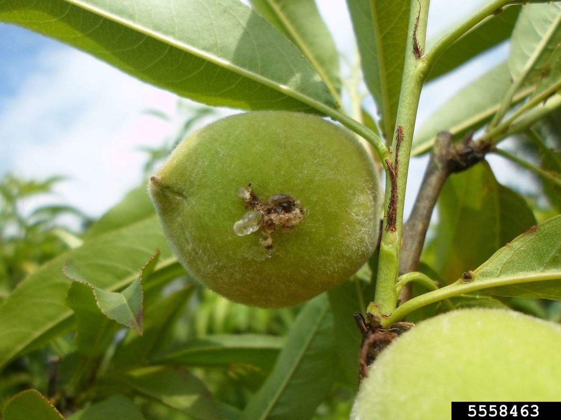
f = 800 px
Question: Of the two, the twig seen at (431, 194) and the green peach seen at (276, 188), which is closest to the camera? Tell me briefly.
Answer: The green peach, I think.

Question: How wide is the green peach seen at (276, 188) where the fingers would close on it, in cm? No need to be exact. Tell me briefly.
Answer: I'd put it at 4 centimetres.

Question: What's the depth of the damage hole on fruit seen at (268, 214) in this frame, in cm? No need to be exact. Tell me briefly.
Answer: Depth: 16 centimetres.

